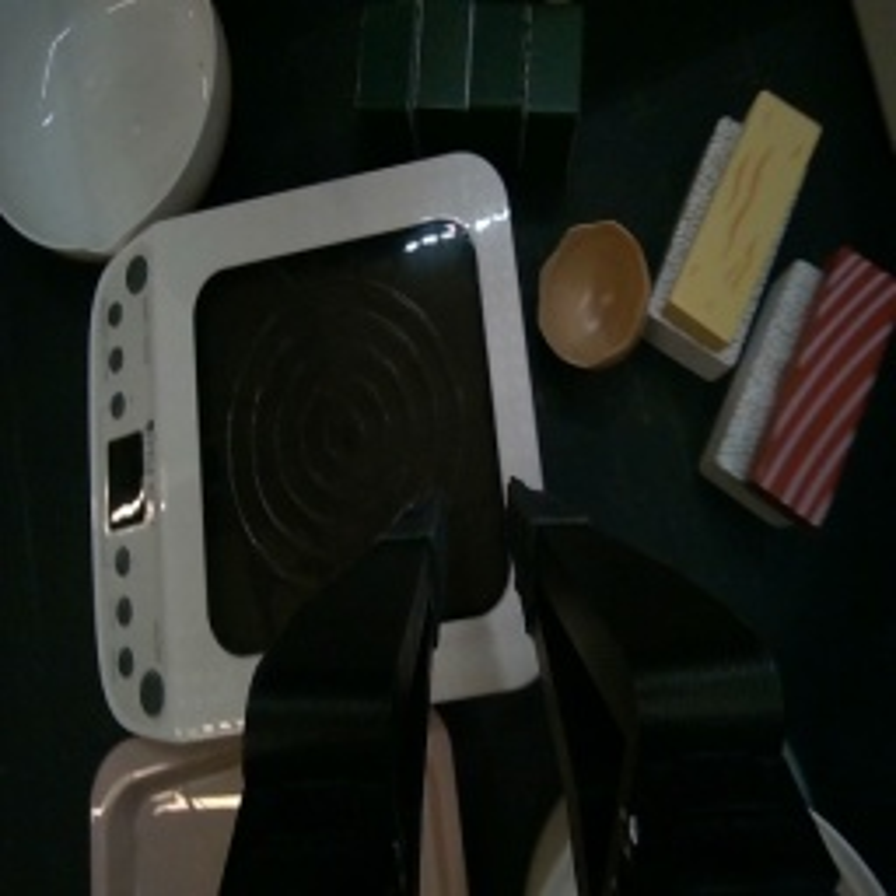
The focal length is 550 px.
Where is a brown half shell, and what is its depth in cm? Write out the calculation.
Location: (596, 292)
Edge pixels: (540, 295), (649, 295)
Size in pixels = 649 - 540 = 109 px
Actual size ≈ 4.4 cm
Depth = focal length * actual size / size in pixels = 550 * 4.4 / 109 = 22.2 cm
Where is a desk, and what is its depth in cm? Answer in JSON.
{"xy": [631, 106], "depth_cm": 26.5}
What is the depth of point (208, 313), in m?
0.230
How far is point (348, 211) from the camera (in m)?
0.229
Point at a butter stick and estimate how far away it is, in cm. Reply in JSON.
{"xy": [740, 222], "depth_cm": 21.9}
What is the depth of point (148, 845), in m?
0.240
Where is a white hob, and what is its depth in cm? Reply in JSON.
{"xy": [323, 404], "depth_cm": 22.4}
